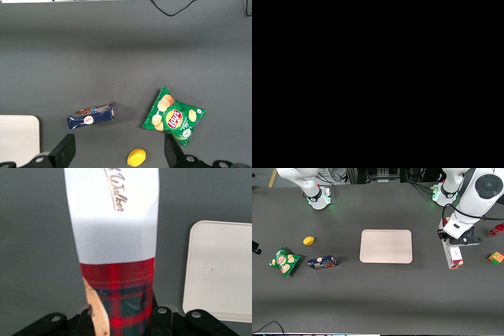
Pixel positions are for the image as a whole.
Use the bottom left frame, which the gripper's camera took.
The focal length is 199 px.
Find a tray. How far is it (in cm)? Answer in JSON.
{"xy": [246, 272], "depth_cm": 50.1}
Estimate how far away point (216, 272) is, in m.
0.506
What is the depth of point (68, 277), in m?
0.540
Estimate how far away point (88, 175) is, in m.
0.077
